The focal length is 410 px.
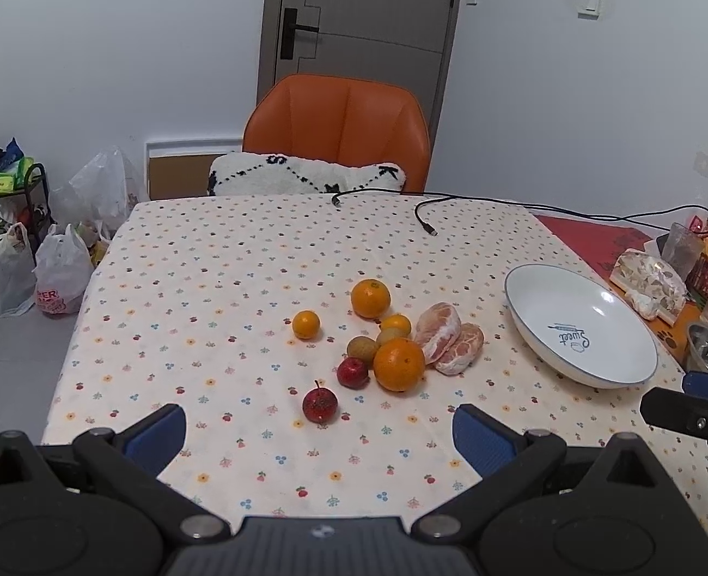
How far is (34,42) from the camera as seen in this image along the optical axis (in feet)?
3.508

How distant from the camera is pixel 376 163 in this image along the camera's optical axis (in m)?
1.028

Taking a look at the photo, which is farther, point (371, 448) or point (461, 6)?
point (461, 6)

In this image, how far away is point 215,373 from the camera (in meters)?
0.310

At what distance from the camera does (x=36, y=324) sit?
1263 mm

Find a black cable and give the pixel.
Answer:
(428, 229)

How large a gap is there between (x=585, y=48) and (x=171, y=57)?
1566mm

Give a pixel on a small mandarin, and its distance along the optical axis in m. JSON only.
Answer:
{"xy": [305, 325], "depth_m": 0.353}

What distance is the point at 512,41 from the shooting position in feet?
4.268

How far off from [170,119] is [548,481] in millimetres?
1848

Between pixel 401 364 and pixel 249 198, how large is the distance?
0.407 m

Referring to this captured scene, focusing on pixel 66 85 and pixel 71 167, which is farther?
pixel 71 167

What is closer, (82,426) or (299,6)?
(82,426)

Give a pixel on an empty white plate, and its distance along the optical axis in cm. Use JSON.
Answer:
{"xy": [580, 324], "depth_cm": 44.6}

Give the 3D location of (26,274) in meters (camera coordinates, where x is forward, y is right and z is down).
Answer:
(1.260, -1.329, -0.077)

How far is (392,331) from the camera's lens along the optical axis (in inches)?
13.89

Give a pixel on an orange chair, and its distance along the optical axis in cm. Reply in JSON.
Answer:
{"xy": [337, 134], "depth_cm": 103.5}

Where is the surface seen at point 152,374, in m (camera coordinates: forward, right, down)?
(0.295, -0.163, 0.069)

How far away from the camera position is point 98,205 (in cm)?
136.0

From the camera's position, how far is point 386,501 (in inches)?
9.50

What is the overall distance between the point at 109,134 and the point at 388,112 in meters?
1.266
